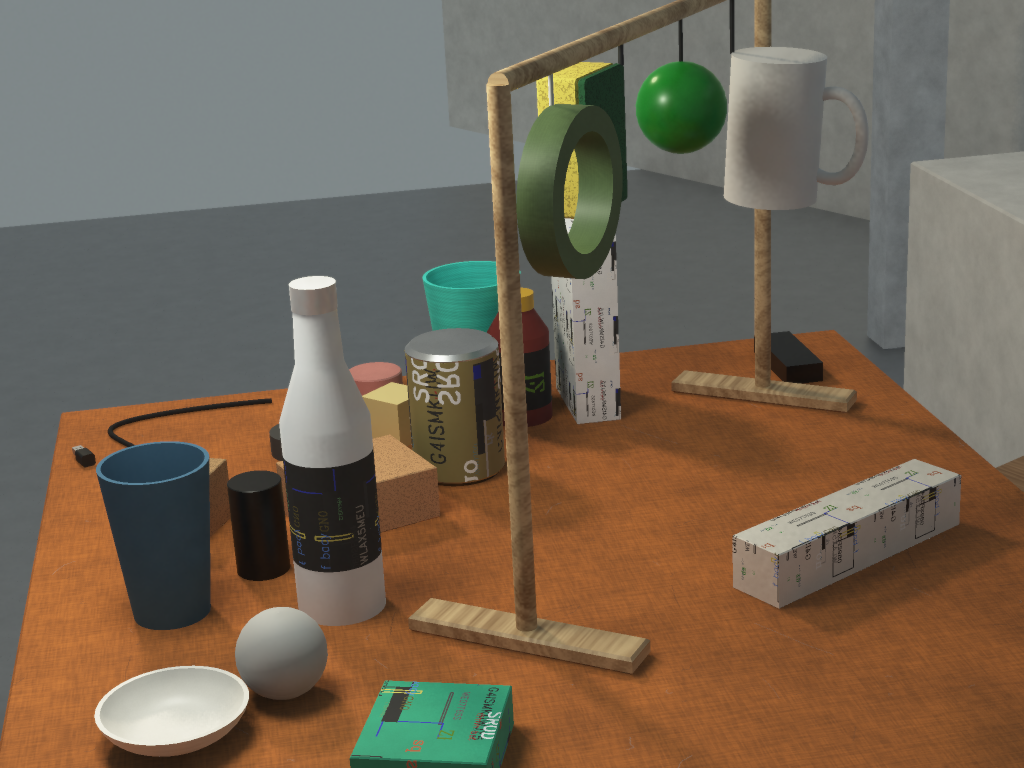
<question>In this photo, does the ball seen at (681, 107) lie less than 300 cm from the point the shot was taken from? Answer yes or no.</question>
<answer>yes</answer>
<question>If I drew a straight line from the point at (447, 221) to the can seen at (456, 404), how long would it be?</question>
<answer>It comes to 421 cm.</answer>
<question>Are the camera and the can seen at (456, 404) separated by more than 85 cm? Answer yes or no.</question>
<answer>yes</answer>
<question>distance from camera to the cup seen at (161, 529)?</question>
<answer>About 113 cm from the camera.</answer>
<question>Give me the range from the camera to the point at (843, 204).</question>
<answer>I'd say 534 cm.</answer>
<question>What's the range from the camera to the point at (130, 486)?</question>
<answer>111 cm or so.</answer>
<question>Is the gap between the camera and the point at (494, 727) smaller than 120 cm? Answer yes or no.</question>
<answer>yes</answer>
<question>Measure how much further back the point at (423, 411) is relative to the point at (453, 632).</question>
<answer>22 cm.</answer>
